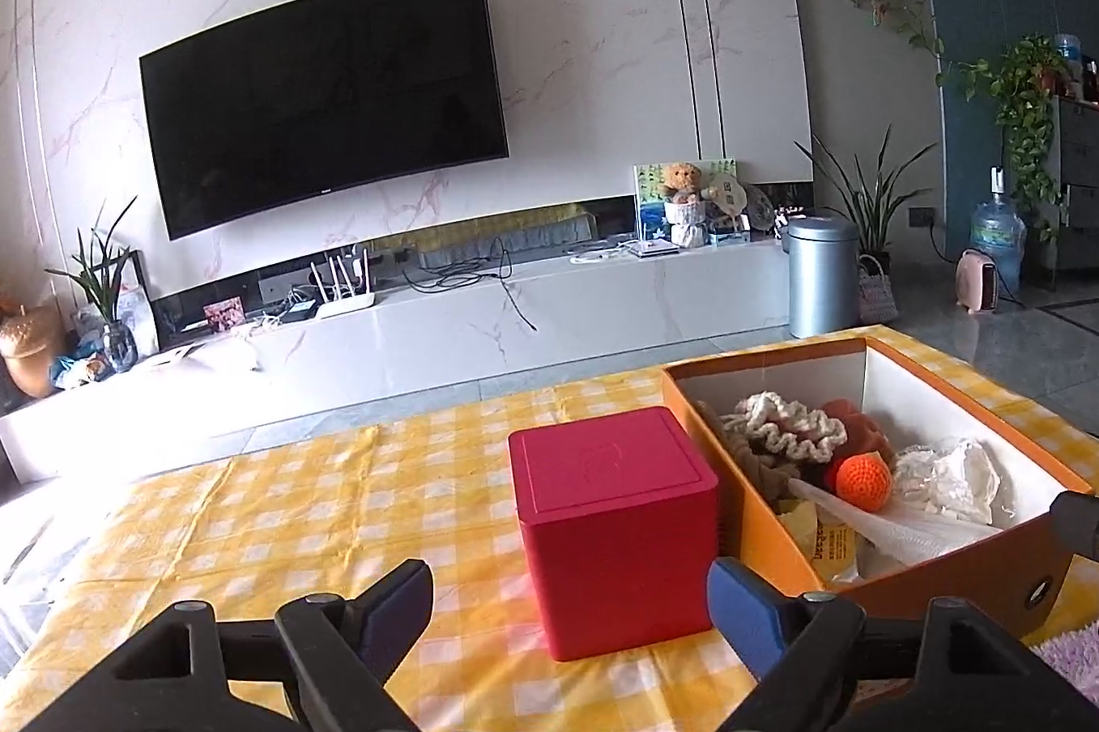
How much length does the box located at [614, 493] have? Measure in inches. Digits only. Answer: 6.1
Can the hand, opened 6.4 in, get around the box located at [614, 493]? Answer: Yes
